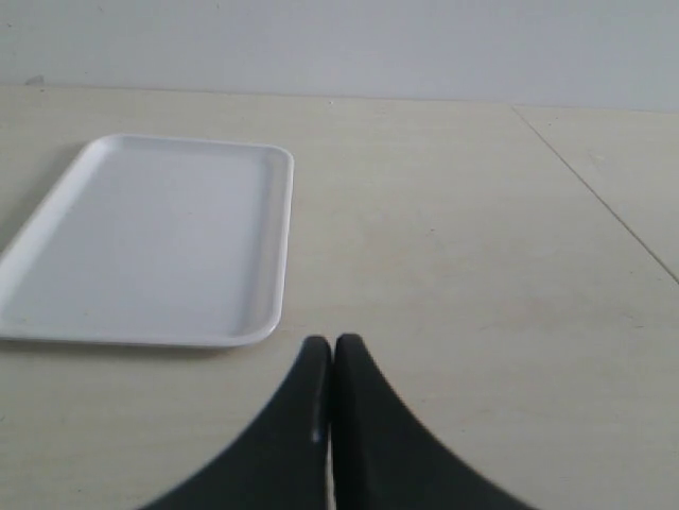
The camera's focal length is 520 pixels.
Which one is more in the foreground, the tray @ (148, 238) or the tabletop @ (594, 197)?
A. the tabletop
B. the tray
B
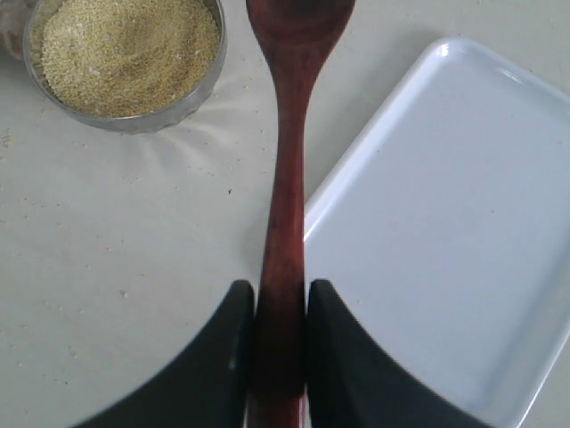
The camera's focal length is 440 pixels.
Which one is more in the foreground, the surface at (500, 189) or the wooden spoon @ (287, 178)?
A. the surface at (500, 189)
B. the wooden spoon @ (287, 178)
B
